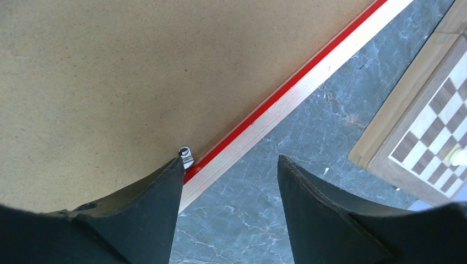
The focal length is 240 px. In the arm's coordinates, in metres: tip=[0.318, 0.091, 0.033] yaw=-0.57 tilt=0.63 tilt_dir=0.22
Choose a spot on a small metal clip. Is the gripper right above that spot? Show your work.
Small metal clip: at (184, 150)
Spot straight below the gripper: (218, 147)
Error right in the image ≈ -0.024 m
Error up in the image ≈ 0.004 m
Image right, in the arm's axes = (cos(yaw), sin(yaw)) = (cos(-0.57), sin(-0.57)) = (0.842, -0.540)
Image up, in the arm's axes = (-sin(yaw), cos(yaw)) = (0.540, 0.842)
Move = error right · image right + error up · image up = -0.024 · (0.842, -0.540) + 0.004 · (0.540, 0.842) = (-0.018, 0.016) m
Target = tip + move = (0.318, 0.091) + (-0.018, 0.016) = (0.300, 0.107) m
Length of the move = √((-0.018)² + 0.016²) = 0.024 m
Lined up (within 0.02 m)? 0.024 ≥ 0.02, so no
